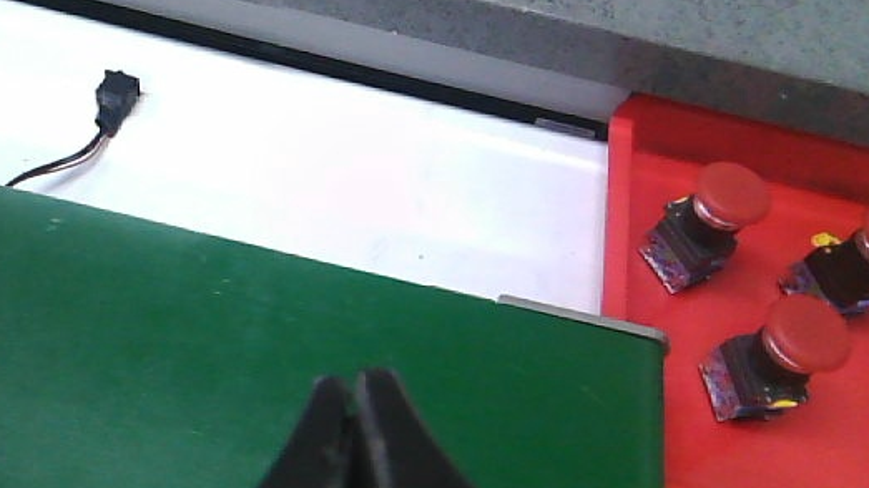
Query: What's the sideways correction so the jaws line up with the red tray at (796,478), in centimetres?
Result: Probably 22.0 centimetres to the right.
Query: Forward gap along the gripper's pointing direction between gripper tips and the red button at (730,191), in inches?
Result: Looks like 11.2 inches.
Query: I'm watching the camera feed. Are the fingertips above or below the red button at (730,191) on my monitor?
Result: The fingertips appear below the red button at (730,191) in the photo.
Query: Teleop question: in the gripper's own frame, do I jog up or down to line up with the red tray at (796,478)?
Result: In the tool frame, pointing straight at the red tray at (796,478) requires the gripper to move down.
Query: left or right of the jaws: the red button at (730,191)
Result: Should be right.
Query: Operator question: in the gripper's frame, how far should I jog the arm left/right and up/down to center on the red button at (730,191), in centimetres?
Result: The gripper should go 18.9 centimetres to the right and 6.1 centimetres down.
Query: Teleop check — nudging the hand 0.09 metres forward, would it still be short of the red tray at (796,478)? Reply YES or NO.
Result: YES.
